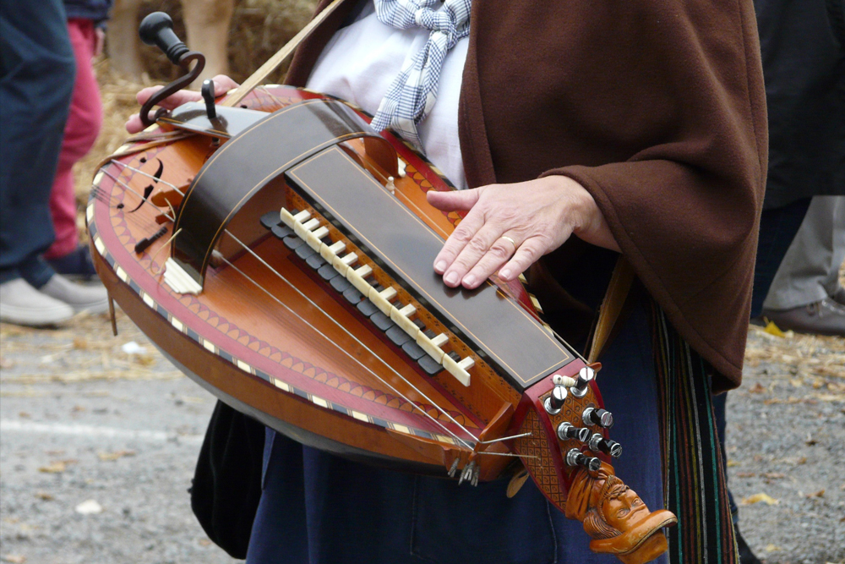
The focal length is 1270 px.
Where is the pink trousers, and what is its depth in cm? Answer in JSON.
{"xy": [74, 138], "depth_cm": 288.5}
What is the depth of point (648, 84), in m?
0.963
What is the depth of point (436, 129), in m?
1.066
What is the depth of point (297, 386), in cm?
91.4
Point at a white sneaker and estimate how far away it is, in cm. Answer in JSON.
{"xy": [77, 294], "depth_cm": 267.6}
